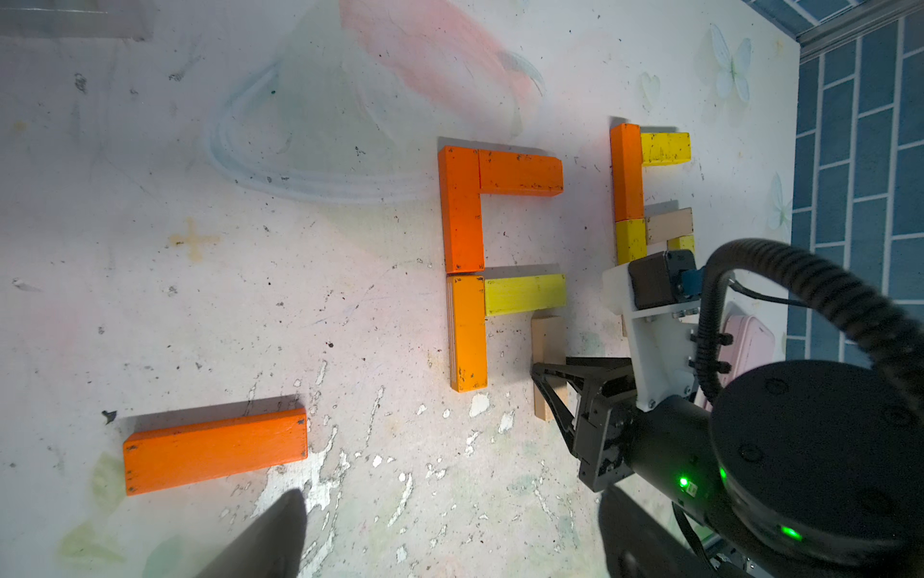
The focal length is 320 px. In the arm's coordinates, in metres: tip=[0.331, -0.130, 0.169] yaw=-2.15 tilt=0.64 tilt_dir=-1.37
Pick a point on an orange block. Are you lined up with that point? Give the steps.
Orange block: pixel (174, 456)
Spot straight below the gripper: (351, 378)
Gap right in the picture ≈ -0.098 m
Gap up in the picture ≈ -0.027 m
Picture right, in the arm's axes = (cos(yaw), sin(yaw)) = (cos(-2.15), sin(-2.15)) = (-0.547, -0.837)
Picture up, in the arm's axes = (-sin(yaw), cos(yaw)) = (0.837, -0.547)
Move = gap right × picture right + gap up × picture up = -0.098 × (-0.547, -0.837) + (-0.027) × (0.837, -0.547) = (0.031, 0.097) m
Target = tip + move = (0.331, -0.130) + (0.031, 0.097) = (0.362, -0.033) m
Distance to move = √(0.031² + 0.097²) = 0.102 m
Lined up (within 0.02 m)? 0.102 ≥ 0.02, so no
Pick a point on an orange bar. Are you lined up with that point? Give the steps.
Orange bar: pixel (515, 173)
Spot straight below the gripper: (351, 378)
Gap right in the picture ≈ 0.130 m
Gap up in the picture ≈ 0.150 m
Picture right, in the arm's axes = (cos(yaw), sin(yaw)) = (cos(-2.15), sin(-2.15)) = (-0.547, -0.837)
Picture up, in the arm's axes = (-sin(yaw), cos(yaw)) = (0.837, -0.547)
Move = gap right × picture right + gap up × picture up = 0.130 × (-0.547, -0.837) + 0.150 × (0.837, -0.547) = (0.054, -0.191) m
Target = tip + move = (0.331, -0.130) + (0.054, -0.191) = (0.385, -0.321) m
Distance to move = √(0.054² + (-0.191)²) = 0.198 m
Lined up (within 0.02 m)? 0.198 ≥ 0.02, so no
